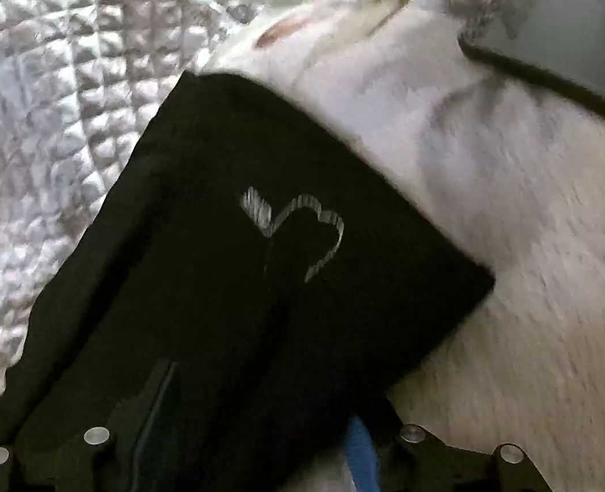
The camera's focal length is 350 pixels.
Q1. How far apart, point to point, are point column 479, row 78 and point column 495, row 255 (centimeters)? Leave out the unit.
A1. 7.7

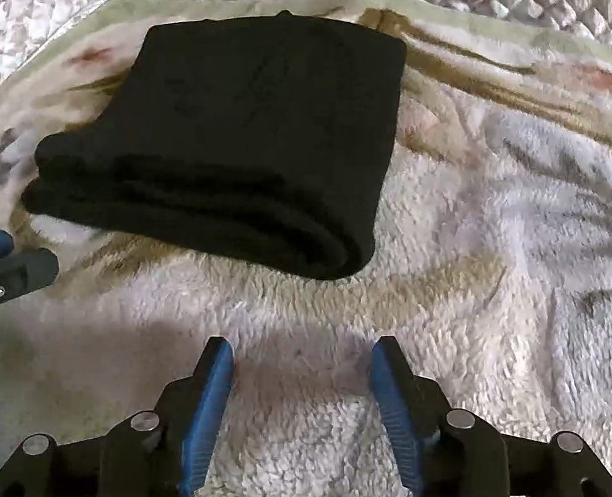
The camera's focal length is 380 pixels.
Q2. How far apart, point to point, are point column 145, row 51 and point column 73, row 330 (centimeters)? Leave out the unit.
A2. 20.3

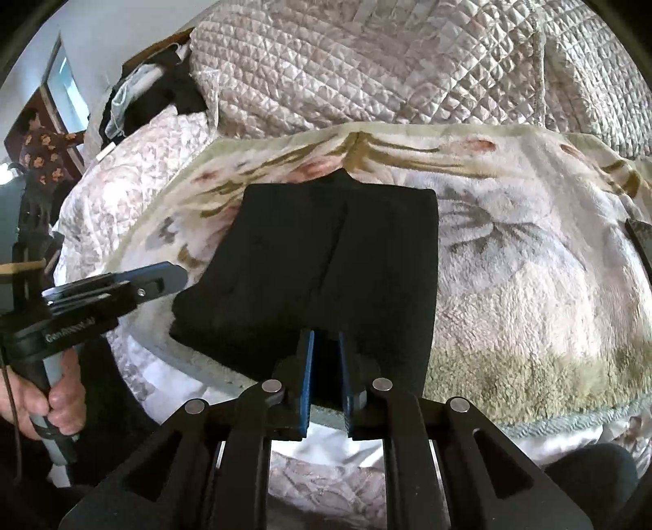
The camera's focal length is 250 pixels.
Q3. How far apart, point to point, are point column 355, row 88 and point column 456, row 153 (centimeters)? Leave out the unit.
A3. 27.0

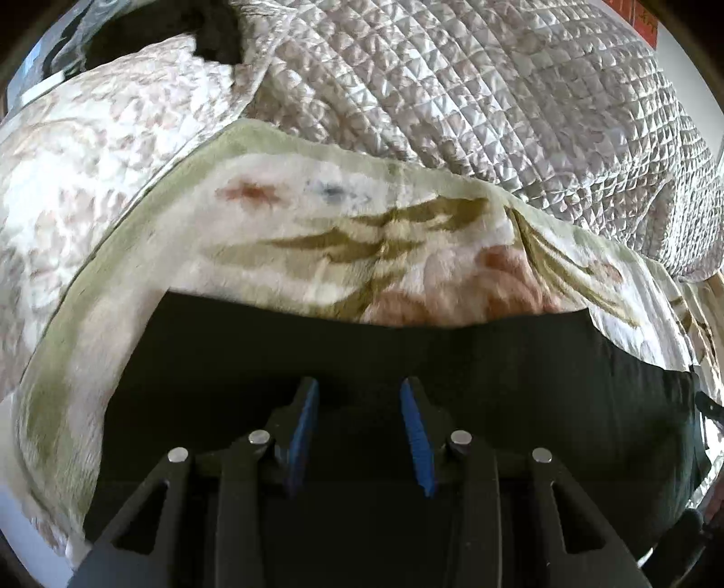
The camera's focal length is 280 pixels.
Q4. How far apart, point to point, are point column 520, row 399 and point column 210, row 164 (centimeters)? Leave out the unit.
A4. 33.4

